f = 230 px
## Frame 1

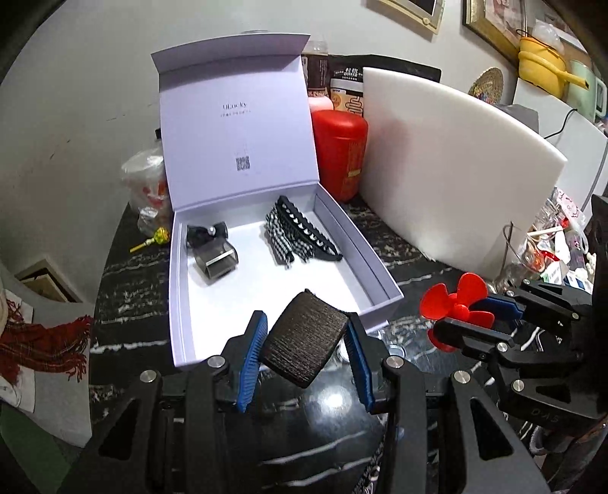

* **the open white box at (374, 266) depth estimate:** 25 cm
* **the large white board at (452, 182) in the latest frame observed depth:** 25 cm
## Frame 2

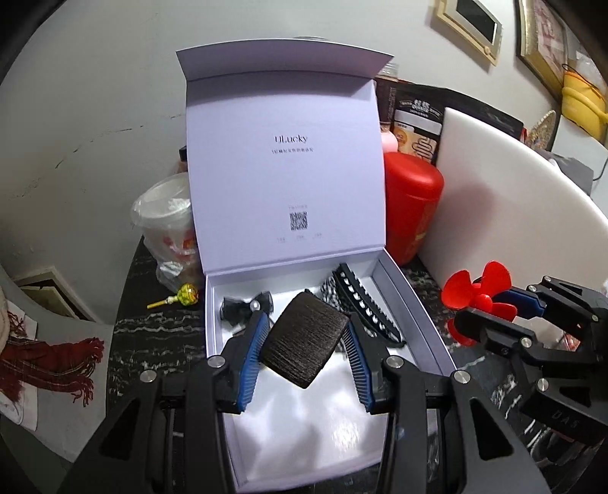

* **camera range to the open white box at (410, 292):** 24 cm
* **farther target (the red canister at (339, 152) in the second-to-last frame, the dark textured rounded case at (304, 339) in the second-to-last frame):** the red canister
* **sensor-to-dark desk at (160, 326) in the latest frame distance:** 25 cm
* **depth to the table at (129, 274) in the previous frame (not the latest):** 28 cm
